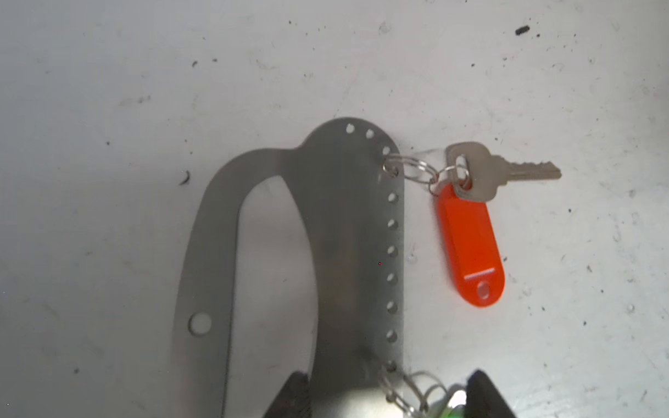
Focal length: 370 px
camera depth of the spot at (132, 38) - 0.157 m.
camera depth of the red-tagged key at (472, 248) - 0.149 m.
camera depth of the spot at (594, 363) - 0.150 m.
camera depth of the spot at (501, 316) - 0.151 m.
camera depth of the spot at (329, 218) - 0.153 m.
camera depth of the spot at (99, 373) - 0.146 m.
